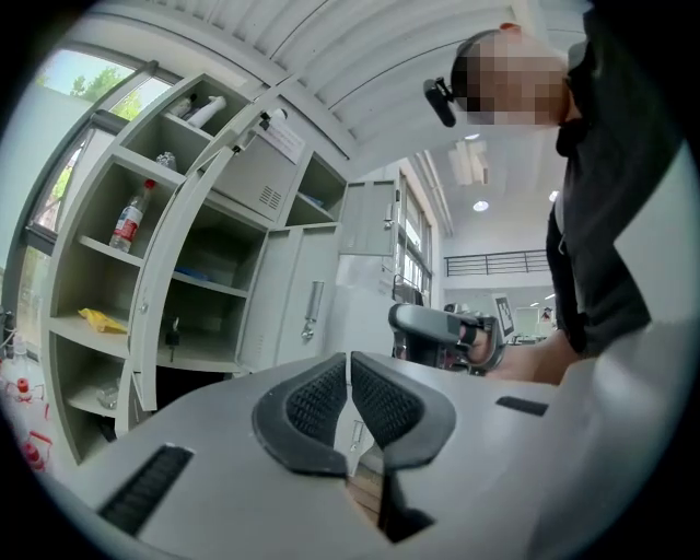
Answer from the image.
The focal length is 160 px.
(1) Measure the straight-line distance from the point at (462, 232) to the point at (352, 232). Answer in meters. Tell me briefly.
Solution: Just about 6.327 m.
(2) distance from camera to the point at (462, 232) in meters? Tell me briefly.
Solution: Roughly 5.277 m.
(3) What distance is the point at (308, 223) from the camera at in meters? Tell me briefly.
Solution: About 0.827 m from the camera.
